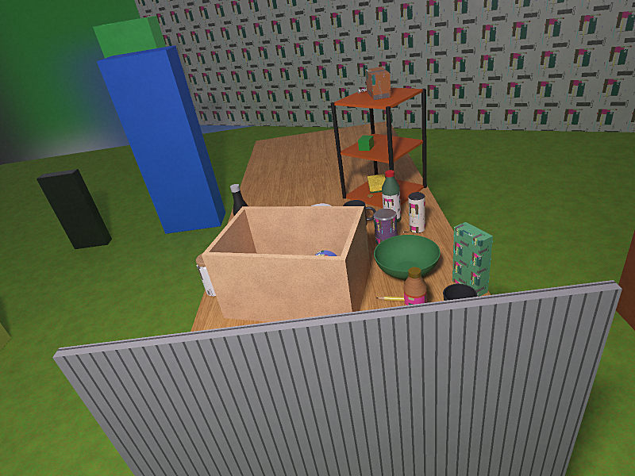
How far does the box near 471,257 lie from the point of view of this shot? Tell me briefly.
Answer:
1.05 metres from the camera.
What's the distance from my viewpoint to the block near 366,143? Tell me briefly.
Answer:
1.56 metres from the camera.
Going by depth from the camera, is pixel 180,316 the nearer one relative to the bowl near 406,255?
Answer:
no
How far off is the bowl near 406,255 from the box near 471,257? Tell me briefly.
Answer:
I get 0.26 metres.
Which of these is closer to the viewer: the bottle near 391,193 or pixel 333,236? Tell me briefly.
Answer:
That would be pixel 333,236.
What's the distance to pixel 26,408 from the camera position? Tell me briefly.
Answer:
Close to 1.94 metres.
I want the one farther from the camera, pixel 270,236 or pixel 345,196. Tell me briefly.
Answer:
Pixel 345,196 is the farther one.
